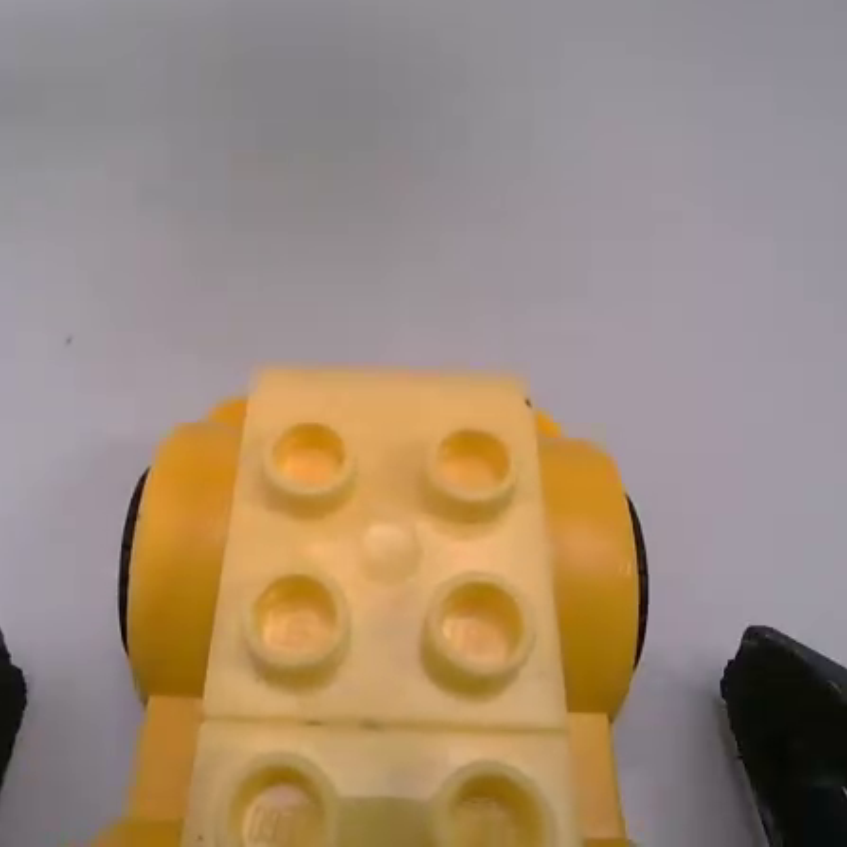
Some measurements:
**Question:** Looking at the pale yellow block at [389, 491], how wide is it?
**Answer:** 3.1 cm

